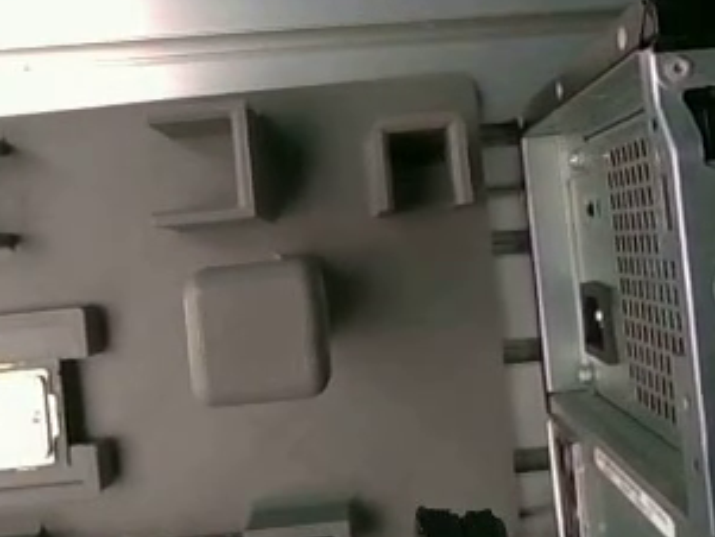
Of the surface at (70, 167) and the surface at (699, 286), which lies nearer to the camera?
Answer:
surface at (699, 286)
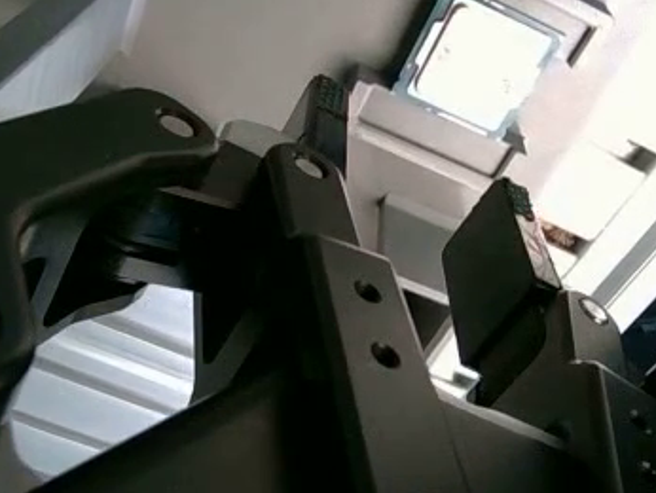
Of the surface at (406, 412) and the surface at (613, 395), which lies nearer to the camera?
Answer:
surface at (406, 412)
